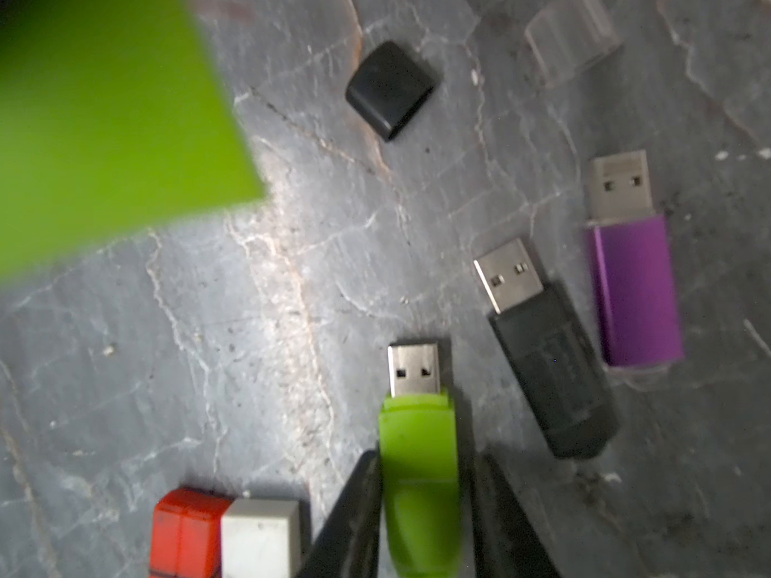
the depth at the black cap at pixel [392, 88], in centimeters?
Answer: Somewhere near 8.5 centimeters.
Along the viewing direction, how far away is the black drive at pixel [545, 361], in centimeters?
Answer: Depth: 8.6 centimeters.
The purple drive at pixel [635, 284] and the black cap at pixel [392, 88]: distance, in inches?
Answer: 2.7 inches
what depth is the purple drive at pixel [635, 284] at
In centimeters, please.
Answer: Maybe 8.4 centimeters.
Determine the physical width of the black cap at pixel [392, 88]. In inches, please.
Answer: About 0.6 inches across.
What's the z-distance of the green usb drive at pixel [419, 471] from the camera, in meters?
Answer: That's 0.089 meters.
